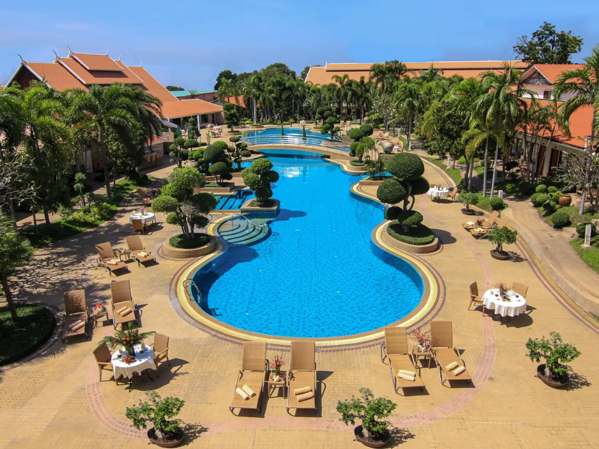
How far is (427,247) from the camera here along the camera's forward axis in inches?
800

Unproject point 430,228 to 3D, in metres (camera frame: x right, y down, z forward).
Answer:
(7.33, 0.22, 23.40)

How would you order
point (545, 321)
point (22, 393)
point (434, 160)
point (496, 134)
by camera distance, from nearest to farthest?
point (22, 393) → point (545, 321) → point (496, 134) → point (434, 160)

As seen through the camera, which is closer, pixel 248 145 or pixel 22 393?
pixel 22 393

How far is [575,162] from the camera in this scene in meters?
18.8

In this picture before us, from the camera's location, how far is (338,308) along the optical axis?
16708mm

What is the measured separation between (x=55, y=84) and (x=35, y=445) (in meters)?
43.9

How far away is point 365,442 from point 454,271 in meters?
10.7

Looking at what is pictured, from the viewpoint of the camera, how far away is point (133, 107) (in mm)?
28560

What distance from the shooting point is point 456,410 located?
34.7 feet

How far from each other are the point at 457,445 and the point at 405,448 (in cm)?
120

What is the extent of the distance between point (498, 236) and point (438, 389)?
1006 centimetres

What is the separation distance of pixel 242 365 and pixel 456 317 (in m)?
7.77

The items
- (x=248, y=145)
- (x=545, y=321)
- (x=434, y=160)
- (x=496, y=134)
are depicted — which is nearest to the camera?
(x=545, y=321)

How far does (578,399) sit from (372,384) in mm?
5280

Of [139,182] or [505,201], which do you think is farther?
[139,182]

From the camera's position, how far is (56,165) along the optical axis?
22540 millimetres

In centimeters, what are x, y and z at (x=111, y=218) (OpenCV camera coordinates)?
(-1173, -40, 2598)

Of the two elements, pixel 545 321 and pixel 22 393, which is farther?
pixel 545 321

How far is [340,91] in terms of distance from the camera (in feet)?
223

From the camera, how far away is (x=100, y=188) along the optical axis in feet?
105

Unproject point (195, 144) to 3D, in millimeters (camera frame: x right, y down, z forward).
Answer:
(-10142, -7828, 40814)

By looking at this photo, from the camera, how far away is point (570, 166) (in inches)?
761
